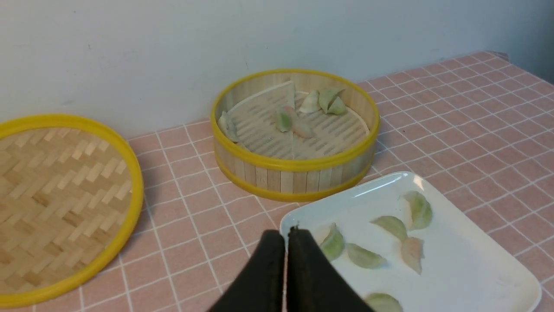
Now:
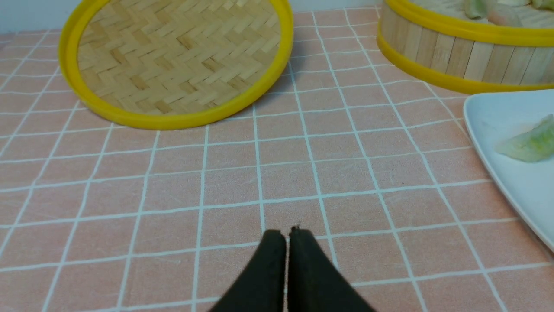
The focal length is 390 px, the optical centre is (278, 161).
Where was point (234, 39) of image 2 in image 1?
[89, 189]
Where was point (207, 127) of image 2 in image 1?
[80, 288]
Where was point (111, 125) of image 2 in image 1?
out of view
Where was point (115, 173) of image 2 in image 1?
out of view
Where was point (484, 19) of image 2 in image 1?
[290, 132]
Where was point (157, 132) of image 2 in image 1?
[33, 307]
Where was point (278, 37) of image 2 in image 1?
[129, 183]
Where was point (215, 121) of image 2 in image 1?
[86, 280]
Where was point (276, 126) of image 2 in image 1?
[142, 271]
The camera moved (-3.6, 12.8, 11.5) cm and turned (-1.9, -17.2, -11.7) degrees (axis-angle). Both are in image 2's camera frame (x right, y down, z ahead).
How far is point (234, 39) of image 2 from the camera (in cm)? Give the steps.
Same point in image 1: (89, 189)
Lens distortion: small
With the camera's turn undone = (89, 189) rotated by (1.9, 17.2, 11.7) degrees = (218, 150)
Disparity in y = 150 - 39 = 111 px
Pixels from centre = 150 - 161 = -11 px
Depth = (focal length * move down - pixels from centre * move ahead) / disparity = (390 * 12.8 - (-11) * 11.5) / 111 = (4992 - (-126.5)) / 111 = 5118.5 / 111 = 46.1 cm
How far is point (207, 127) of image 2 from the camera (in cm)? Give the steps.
Same point in image 1: (80, 288)
Lens distortion: small
With the camera's turn undone = (80, 288) rotated by (1.9, 17.2, 11.7) degrees = (194, 235)
Disparity in y = 235 - 127 = 108 px
Pixels from centre = 235 - 161 = 74 px
Depth = (focal length * move down - pixels from centre * move ahead) / disparity = (390 * 12.8 - 74 * 11.5) / 108 = (4992 - 851) / 108 = 4141 / 108 = 38.3 cm
